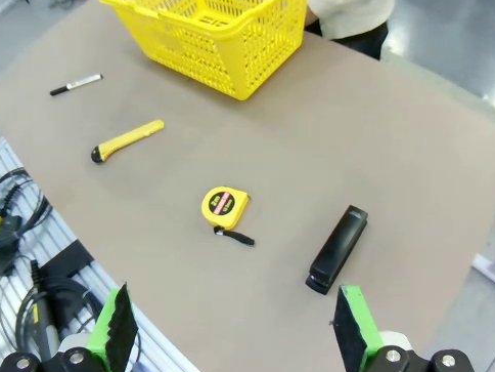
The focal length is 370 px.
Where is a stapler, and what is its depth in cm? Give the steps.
Pixel: (338, 248)
Endpoints: (313, 289), (359, 209)
Apparent span = sqrt((359 - 313)^2 + (289 - 209)^2) = 92 px
True span: about 11.9 cm
Depth = focal length * true span / apparent span = 370 * 11.9 / 92 = 47.9 cm
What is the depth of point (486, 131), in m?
0.524
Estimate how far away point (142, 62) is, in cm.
77.4
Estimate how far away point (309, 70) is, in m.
0.659
